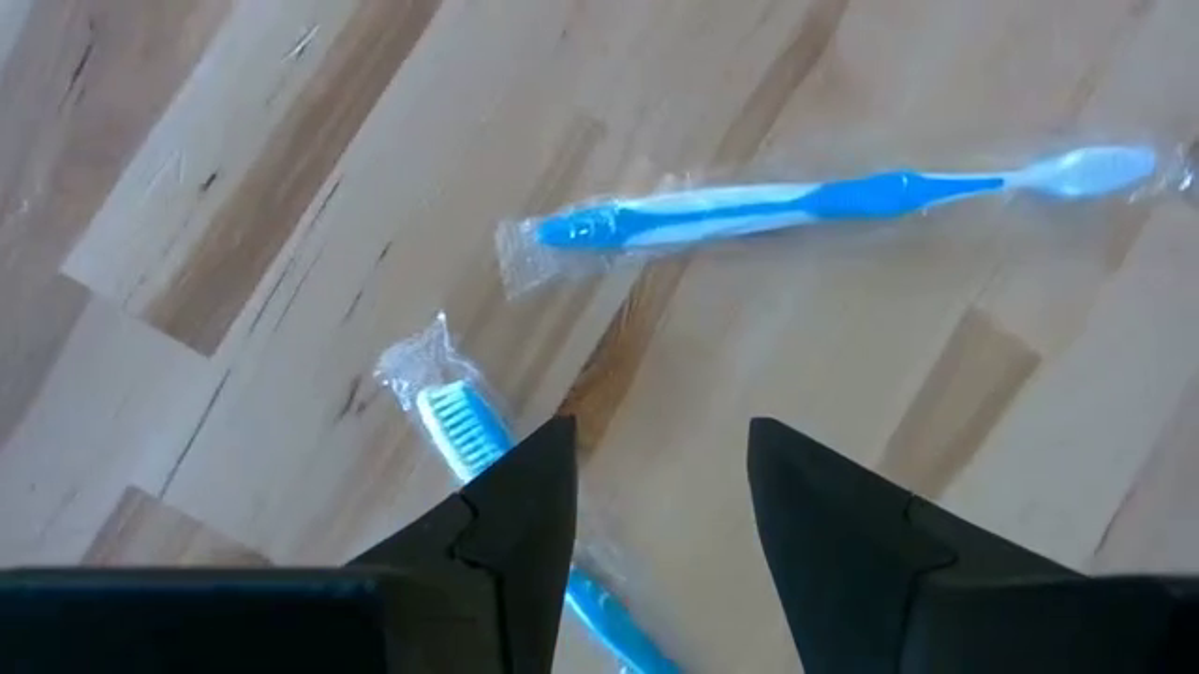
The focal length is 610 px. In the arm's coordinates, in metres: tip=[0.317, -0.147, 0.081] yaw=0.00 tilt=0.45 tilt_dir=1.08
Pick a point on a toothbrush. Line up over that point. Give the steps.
Toothbrush: at (705, 214)
Going straight down, the gripper lands at: (587, 419)
Error right in the image ≈ 0.033 m
Error up in the image ≈ 0.059 m
Image right, in the arm's axes = (cos(yaw), sin(yaw)) = (cos(0.00), sin(0.00)) = (1.000, 0.000)
Image up, in the arm's axes = (-sin(yaw), cos(yaw)) = (0.000, 1.000)
Move = error right × image right + error up × image up = 0.033 × (1.000, 0.000) + 0.059 × (0.000, 1.000) = (0.033, 0.059) m
Goal = tip + move = (0.317, -0.147) + (0.033, 0.059) = (0.350, -0.088) m
Distance to move = √(0.033² + 0.059²) = 0.068 m
Lined up already (within 0.02 m)? 0.068 ≥ 0.02, so no
